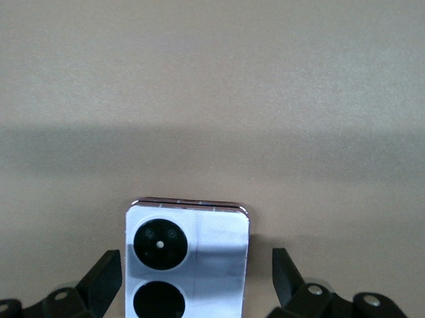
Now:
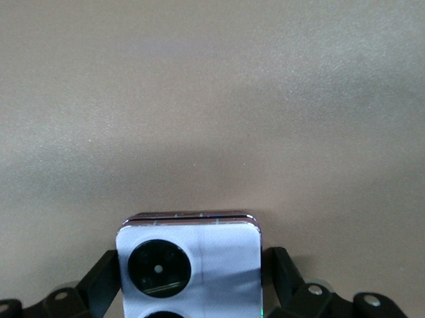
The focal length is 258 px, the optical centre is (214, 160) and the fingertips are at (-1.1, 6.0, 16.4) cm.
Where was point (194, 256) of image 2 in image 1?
[191, 236]
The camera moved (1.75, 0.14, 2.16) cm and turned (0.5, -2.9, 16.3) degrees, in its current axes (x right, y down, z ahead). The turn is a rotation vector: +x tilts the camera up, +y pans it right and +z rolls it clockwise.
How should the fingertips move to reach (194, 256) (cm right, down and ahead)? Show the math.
Same point in image 1: (191, 236)
Lens distortion: small
Corrected for the turn = (191, 236) rotated by (-0.5, 2.9, -16.3) degrees = (226, 240)
Disparity in x = 226 − 194 = 32 px
Pixels from centre = 226 − 214 = 12 px
Depth = (focal length × move right − pixels from centre × move ahead) ÷ disparity = (258 × 1.75 − 12 × 2.16) ÷ 32 = (451.5 − 25.92) ÷ 32 = 425.58 ÷ 32 = 13.3 cm
Right of the camera = (x − centre x) × depth ÷ focal length = (194 − 214) × 13.3 ÷ 258 = -1.0 cm
Down from the camera = (y − centre y) × depth ÷ focal length = (256 − 160) × 13.3 ÷ 258 = 4.9 cm
Offset = (right, down, depth) − fingertips = (-1.0, 4.9, 13.3) − (-1.1, 6.0, 16.4) = (0.1, -1.1, -3.1) cm
Between the fingers? maybe
